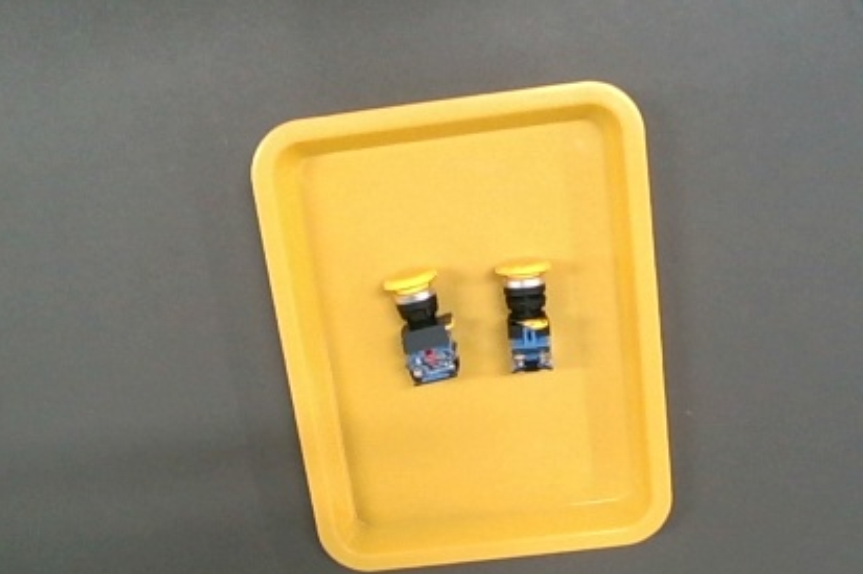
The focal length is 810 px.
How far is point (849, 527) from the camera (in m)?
0.623
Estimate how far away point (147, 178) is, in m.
0.582
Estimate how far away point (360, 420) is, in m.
0.616
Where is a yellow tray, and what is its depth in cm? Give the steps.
Position in the image: (490, 464)
Endpoints: (442, 100), (494, 559)
Size in pixels = √((494 − 442)² + (559 − 100)²) = 462 px
Real size ≈ 33.5 cm
Distance = focal length × real size ÷ size in pixels = 810 × 33.5 ÷ 462 = 58.7 cm
